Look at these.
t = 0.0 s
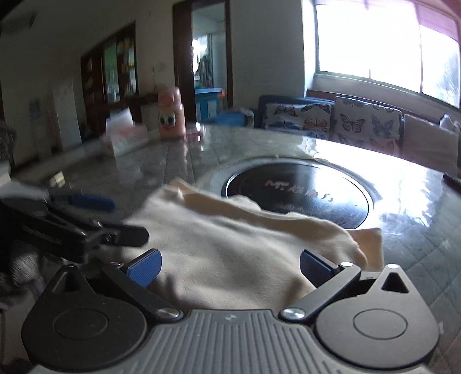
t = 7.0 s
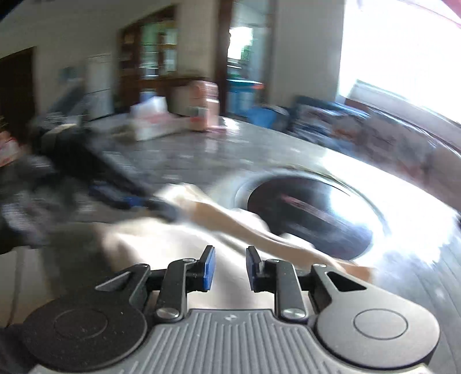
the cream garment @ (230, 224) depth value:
25 centimetres
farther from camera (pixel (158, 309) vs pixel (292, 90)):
pixel (292, 90)
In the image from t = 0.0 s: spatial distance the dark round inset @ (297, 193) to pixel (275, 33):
209 centimetres
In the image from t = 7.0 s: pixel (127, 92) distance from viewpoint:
368 centimetres
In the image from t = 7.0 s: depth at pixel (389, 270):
22 centimetres
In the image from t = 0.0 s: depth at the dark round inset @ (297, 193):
28 centimetres
